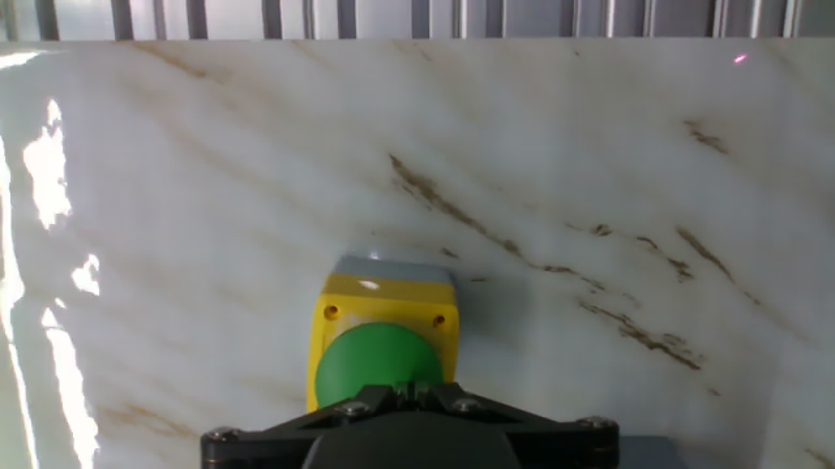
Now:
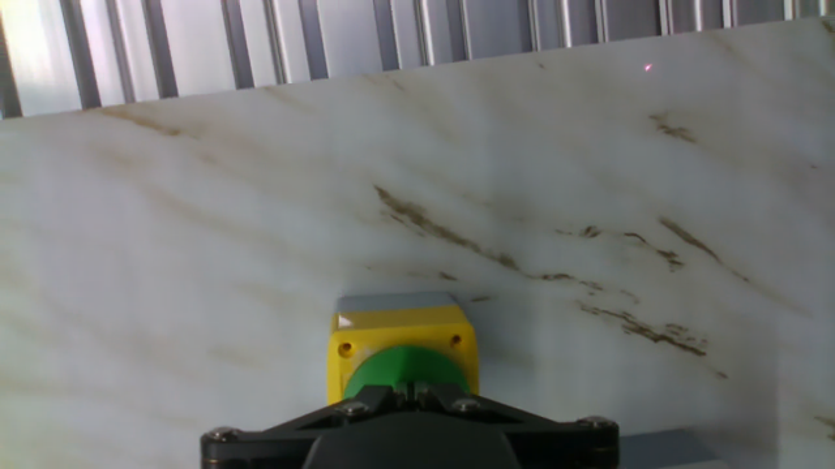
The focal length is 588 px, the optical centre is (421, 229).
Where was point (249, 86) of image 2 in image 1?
[277, 37]
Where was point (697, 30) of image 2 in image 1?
[751, 37]
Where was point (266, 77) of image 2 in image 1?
[295, 30]
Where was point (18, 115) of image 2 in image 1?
[55, 38]
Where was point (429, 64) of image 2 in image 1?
[461, 36]
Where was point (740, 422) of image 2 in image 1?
[723, 441]
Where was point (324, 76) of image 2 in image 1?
[352, 36]
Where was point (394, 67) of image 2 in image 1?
[424, 35]
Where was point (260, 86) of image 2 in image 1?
[287, 39]
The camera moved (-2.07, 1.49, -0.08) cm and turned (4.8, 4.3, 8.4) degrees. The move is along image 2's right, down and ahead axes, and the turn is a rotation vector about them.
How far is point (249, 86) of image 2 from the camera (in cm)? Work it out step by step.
In image 1: (277, 37)
Lens distortion: small
Corrected for the turn = (277, 37) rotated by (-4.8, -4.3, -8.4) degrees = (210, 112)
Parallax in x = 210 - 249 = -39 px
Pixels from centre = 210 - 421 = -211 px
Depth = (focal length · move right - pixels from centre · move ahead) / parallax = (588 · (-2.07) - (-211) · (-0.08)) / (-39) = (-1217.16 - 16.88) / (-39) = -1234.04 / (-39) = 31.6 cm
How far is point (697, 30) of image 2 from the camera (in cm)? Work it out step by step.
In image 1: (751, 37)
Lens distortion: small
Corrected for the turn = (751, 37) rotated by (-4.8, -4.3, -8.4) degrees = (662, 56)
Parallax in x = 662 - 697 = -35 px
Pixels from centre = 662 - 421 = 241 px
Depth = (focal length · move right - pixels from centre · move ahead) / parallax = (588 · (-2.07) - 241 · (-0.08)) / (-35) = (-1217.16 - (-19.28)) / (-35) = -1197.88 / (-35) = 34.2 cm
